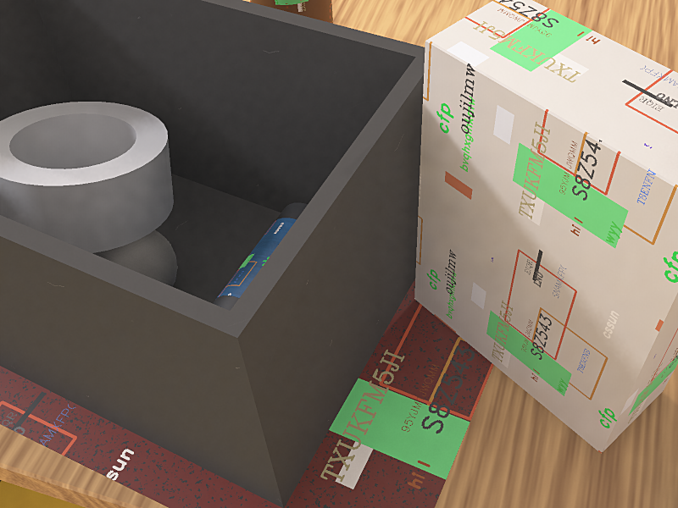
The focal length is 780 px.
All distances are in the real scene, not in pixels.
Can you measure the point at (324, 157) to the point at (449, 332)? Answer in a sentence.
It's about 139 mm.
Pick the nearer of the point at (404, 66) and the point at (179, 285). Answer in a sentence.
The point at (404, 66) is the nearer one.
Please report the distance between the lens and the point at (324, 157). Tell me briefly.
500 mm, roughly.
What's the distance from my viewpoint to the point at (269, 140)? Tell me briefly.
Close to 515 mm.
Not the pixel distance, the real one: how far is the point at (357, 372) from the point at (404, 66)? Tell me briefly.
Approximately 184 mm.
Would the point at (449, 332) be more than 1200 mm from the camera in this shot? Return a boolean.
False
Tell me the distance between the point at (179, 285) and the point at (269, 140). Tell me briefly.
roughly 116 mm
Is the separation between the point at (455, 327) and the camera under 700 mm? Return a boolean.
True
